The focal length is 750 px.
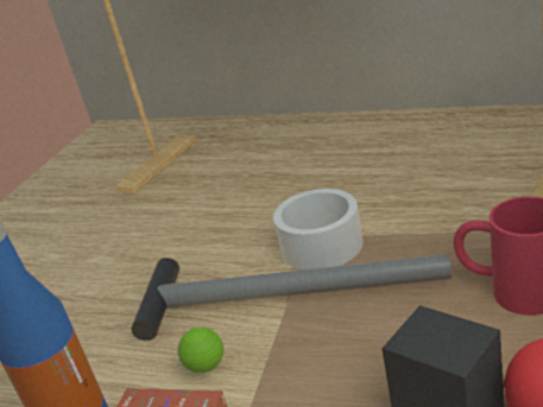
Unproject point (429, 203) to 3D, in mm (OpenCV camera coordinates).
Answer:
(186, 0, 874)

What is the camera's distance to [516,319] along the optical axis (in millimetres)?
670

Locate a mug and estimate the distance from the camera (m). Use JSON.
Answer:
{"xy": [522, 256], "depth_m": 0.641}

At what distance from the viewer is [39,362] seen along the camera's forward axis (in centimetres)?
57.4

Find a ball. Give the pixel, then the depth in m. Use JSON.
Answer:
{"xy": [200, 350], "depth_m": 0.674}

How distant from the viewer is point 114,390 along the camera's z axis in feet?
2.31

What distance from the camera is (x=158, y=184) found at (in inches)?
41.86

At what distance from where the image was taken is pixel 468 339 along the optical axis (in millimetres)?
544

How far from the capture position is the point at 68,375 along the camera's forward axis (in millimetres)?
592

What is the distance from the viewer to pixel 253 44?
1.15 meters

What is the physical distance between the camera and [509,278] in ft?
2.17

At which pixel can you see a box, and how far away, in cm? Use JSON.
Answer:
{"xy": [444, 377], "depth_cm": 52.7}

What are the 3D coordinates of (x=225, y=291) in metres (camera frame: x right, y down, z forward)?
(-0.048, 0.091, 0.770)

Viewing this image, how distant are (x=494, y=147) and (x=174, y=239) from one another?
0.43 meters
